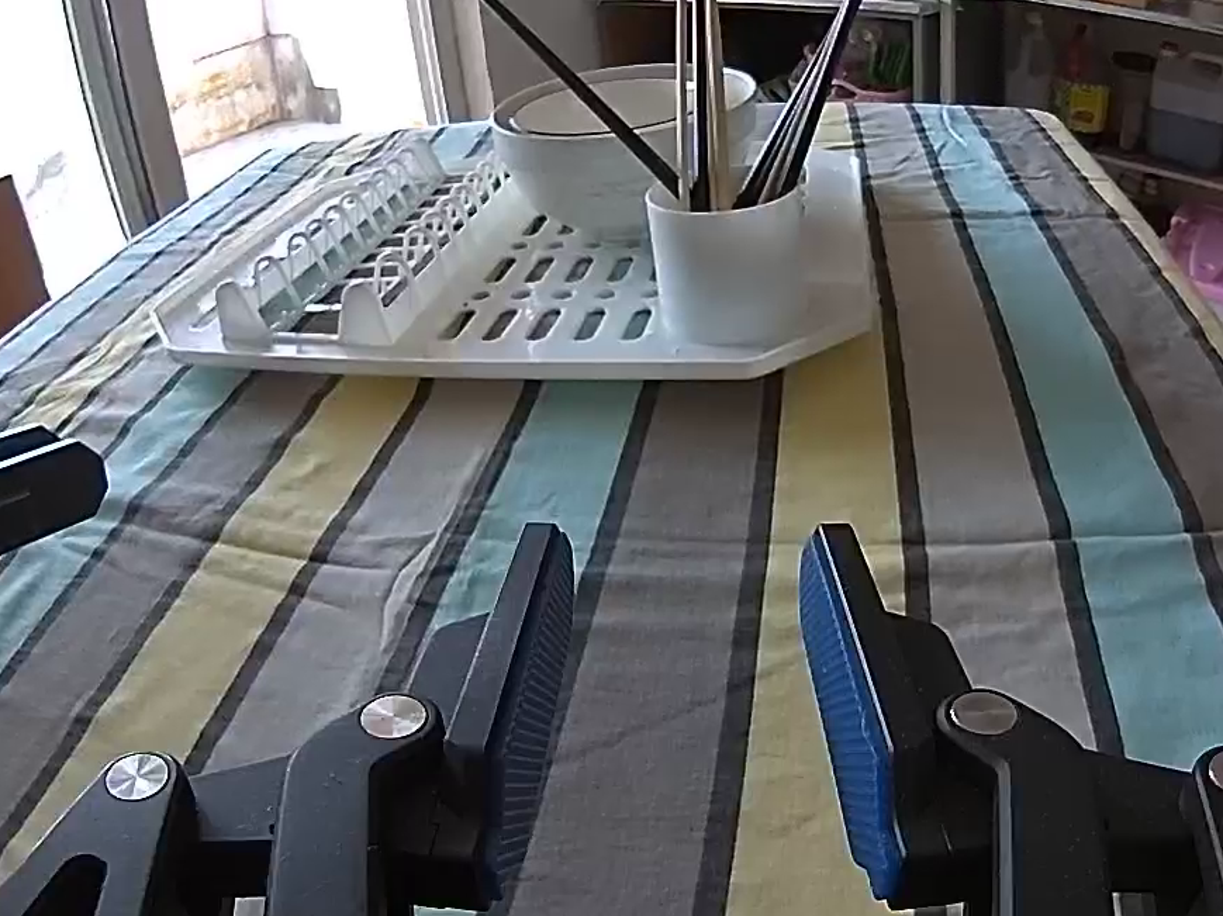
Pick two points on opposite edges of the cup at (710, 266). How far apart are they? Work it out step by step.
Physical size ≈ 6.3 cm
Edge pixels: (655, 268), (803, 263)
Size in pixels = √((803 − 655)² + (268 − 263)²) = 148 px
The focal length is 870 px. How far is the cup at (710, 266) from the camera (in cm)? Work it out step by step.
Distance = focal length × physical size / size in pixels = 870 × 6.3 / 148 = 37.0 cm
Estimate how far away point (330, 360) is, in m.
0.38
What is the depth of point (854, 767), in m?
0.08
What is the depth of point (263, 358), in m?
0.39
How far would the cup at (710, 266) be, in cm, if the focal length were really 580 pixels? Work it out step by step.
Distance = focal length × physical size / size in pixels = 580 × 6.3 / 148 = 24.7 cm
